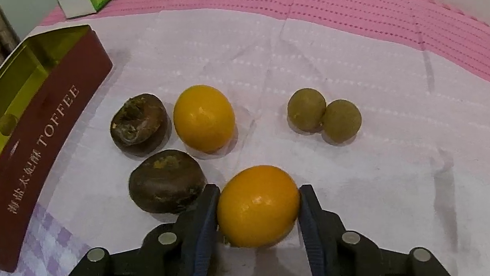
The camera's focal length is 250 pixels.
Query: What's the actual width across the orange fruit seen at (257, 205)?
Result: Roughly 3.5cm.
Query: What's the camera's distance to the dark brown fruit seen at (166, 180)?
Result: Maybe 11.2cm.
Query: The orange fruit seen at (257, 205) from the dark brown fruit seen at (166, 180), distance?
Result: The distance is about 4.8cm.
